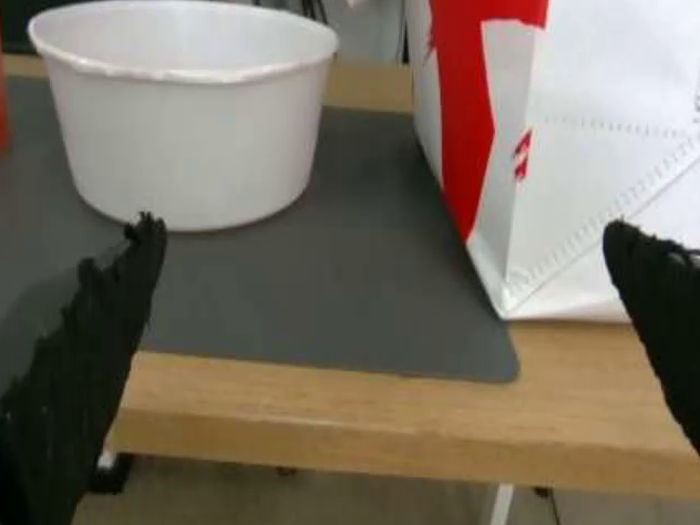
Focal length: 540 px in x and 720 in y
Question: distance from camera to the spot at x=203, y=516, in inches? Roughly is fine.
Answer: Approximately 48 in.

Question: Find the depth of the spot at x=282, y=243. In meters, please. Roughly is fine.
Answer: Approximately 0.39 m.

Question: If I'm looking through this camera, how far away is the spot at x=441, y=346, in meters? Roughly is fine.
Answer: Depth: 0.32 m.

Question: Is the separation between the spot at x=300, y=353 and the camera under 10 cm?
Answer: no

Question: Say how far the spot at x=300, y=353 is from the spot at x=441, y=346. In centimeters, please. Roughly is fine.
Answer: Close to 8 cm.

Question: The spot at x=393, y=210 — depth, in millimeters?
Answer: Approximately 441 mm.

